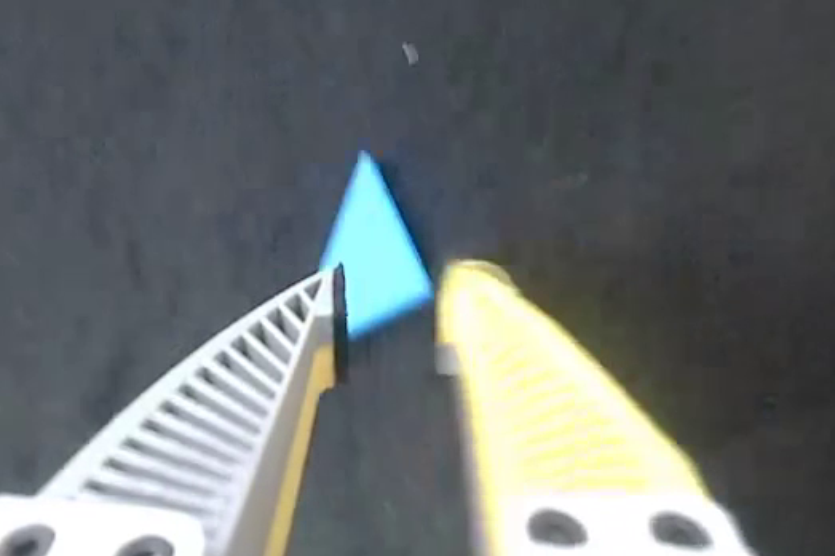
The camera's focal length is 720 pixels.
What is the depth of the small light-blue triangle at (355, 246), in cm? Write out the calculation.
Actual size: about 2.1 cm
Edges: (321, 261), (406, 225)
Apparent size = sqrt((406 - 321)^2 + (261 - 225)^2) = 92 px
Depth = focal length * actual size / apparent size = 720 * 2.1 / 92 = 16.4 cm
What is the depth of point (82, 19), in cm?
20.0
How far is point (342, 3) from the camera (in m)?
0.180
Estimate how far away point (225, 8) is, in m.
0.189
